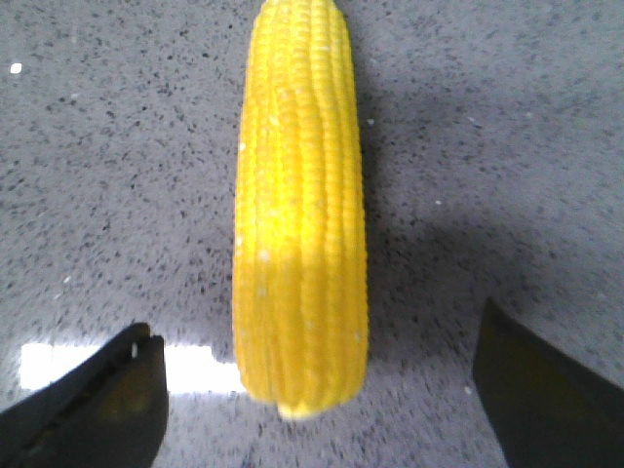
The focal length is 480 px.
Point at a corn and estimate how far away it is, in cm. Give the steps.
Position in the image: (299, 312)
Edges: (235, 209), (363, 209)
Size in pixels = 363 - 235 = 128 px
Real size ≈ 4.8 cm
Depth = focal length * real size / size in pixels = 480 * 4.8 / 128 = 18.0 cm
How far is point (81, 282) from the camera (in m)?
0.209
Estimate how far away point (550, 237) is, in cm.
21.4
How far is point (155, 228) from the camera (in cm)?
21.1
